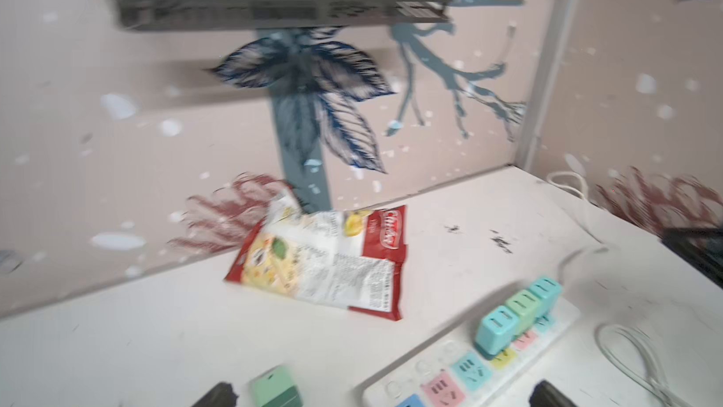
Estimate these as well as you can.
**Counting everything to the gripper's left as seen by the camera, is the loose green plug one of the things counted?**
yes

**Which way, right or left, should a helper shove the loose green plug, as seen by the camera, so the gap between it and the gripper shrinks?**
right

